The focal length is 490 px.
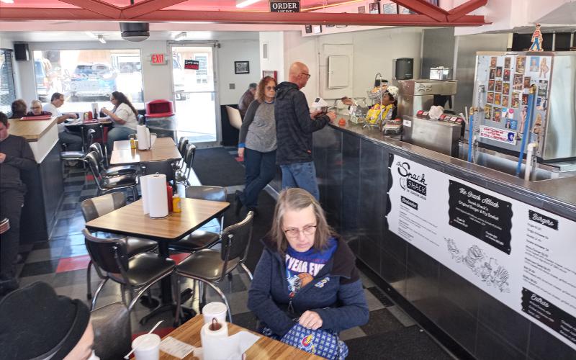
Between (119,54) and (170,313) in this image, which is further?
(119,54)

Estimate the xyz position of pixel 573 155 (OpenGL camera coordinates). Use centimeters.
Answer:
(179, 15, -307)

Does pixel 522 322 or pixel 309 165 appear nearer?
pixel 522 322

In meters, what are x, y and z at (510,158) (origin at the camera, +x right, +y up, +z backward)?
(1.46, 0.14, -3.21)

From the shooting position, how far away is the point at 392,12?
4.23 m

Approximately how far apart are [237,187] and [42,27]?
3454 millimetres

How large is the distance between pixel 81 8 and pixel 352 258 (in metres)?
2.09

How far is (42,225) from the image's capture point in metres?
5.38

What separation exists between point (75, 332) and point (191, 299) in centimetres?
273

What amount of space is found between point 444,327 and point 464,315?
0.86 ft

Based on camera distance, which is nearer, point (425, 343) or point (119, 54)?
point (425, 343)

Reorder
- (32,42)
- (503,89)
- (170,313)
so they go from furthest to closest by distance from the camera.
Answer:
(32,42) > (170,313) > (503,89)

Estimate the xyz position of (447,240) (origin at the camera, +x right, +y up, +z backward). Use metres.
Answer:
(1.05, -0.40, -3.23)

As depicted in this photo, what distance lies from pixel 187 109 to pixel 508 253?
9367 millimetres

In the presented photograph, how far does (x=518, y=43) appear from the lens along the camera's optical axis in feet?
15.2

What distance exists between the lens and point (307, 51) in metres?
6.79

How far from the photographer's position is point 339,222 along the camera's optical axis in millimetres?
5020

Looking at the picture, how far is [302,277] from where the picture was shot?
7.71 feet

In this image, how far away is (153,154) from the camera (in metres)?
6.05

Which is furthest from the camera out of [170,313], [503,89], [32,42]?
[32,42]

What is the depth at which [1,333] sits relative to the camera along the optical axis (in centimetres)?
125

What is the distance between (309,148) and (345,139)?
43 centimetres

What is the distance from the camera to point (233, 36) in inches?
388
